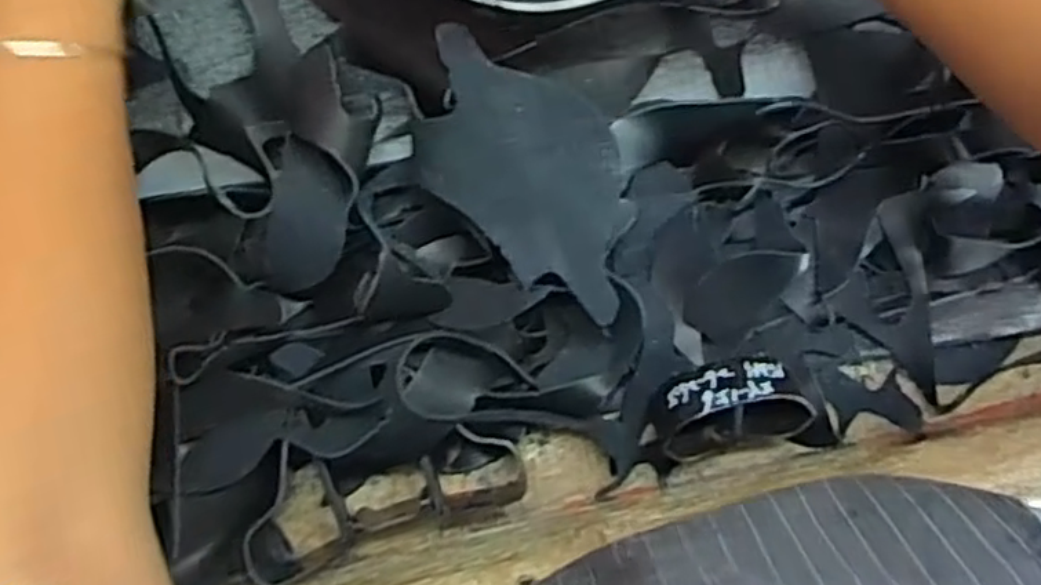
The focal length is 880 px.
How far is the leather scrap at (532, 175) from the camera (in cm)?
41.8
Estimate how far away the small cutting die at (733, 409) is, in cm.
45.4
